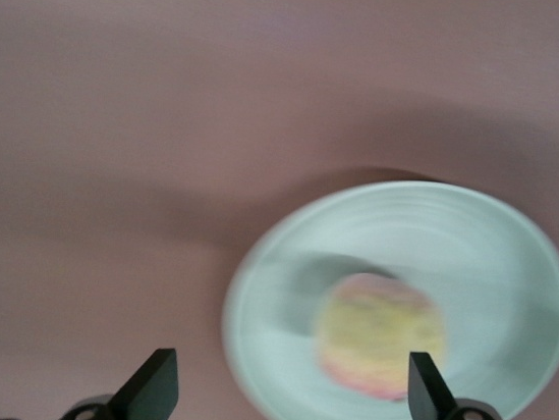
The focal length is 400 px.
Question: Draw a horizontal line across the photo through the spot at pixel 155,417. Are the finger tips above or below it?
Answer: Above

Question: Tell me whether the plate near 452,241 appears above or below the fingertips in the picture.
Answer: Above

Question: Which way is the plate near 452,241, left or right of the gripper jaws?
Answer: Right

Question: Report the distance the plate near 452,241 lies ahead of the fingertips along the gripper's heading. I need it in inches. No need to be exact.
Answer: About 4in

